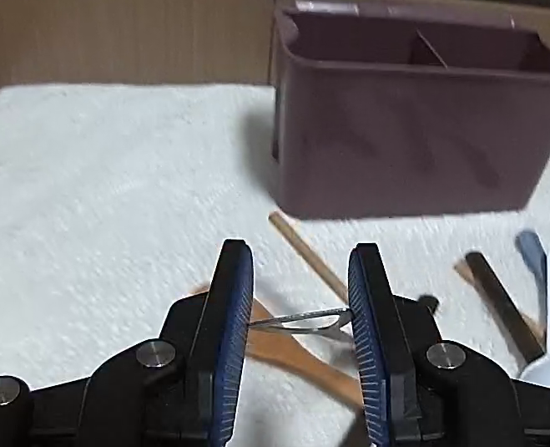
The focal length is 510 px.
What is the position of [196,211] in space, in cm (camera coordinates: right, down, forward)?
(-4.7, -0.6, 30.6)

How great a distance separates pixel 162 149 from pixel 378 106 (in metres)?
0.160

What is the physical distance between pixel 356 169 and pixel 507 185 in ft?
0.350

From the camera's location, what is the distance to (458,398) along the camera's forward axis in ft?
0.231

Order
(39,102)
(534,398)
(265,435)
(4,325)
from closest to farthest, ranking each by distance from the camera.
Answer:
(534,398) → (265,435) → (4,325) → (39,102)

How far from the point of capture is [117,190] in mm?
313

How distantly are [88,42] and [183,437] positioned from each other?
385 mm

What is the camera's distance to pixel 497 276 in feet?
0.891

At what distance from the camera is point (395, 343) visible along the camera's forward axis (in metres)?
0.084

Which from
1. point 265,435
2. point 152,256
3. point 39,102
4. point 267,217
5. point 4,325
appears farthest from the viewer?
point 39,102

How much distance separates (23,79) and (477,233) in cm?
37.9

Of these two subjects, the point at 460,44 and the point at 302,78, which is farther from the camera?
the point at 460,44

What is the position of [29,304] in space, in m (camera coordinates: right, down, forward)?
(-0.125, 0.046, 0.241)

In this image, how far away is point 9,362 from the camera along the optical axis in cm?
21.5

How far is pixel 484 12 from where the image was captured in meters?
0.406

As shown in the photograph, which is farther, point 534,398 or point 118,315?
point 118,315

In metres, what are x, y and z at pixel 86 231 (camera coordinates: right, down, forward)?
(-0.108, 0.007, 0.284)

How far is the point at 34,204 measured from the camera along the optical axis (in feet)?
0.963

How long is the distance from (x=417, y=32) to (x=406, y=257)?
143 mm

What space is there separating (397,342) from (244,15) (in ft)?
1.169

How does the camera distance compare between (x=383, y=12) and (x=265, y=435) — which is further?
(x=383, y=12)

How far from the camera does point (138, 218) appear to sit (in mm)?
297

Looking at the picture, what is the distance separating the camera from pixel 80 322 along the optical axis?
240 mm
